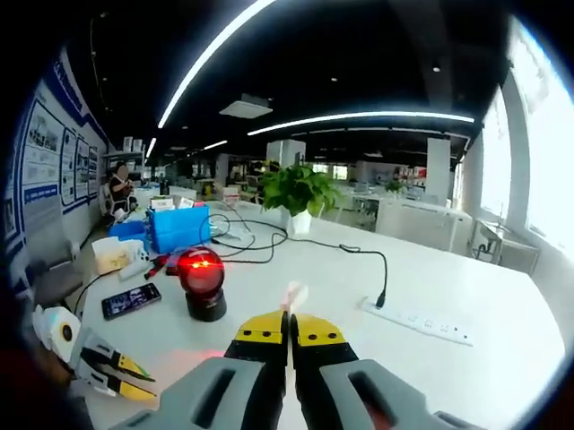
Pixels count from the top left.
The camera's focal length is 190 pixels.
Say how far the scanner seen at (203, 280) is from the spot at (276, 142). Answer: 5.74 m
Which one is deeper in the image, the scanner seen at (203, 280) or the spot at (232, 74)? Answer: the spot at (232, 74)
What's the range from the camera to the spot at (439, 253)? Answer: 0.66 m
